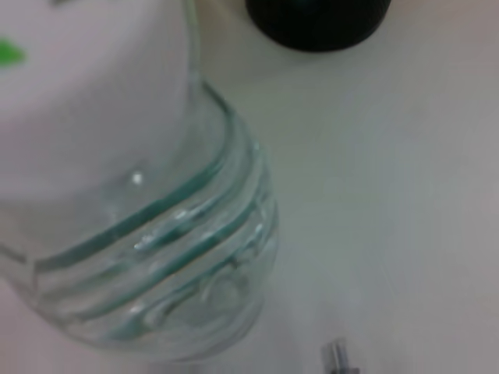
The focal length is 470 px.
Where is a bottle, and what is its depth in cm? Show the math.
Location: (304, 25)
Edges: (257, 26), (378, 26)
Apparent size = 378 - 257 = 121 px
Physical size ≈ 6.3 cm
Depth = focal length * physical size / apparent size = 470 * 6.3 / 121 = 24.5 cm
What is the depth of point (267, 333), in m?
0.201
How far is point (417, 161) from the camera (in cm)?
22.9
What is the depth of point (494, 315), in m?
0.203
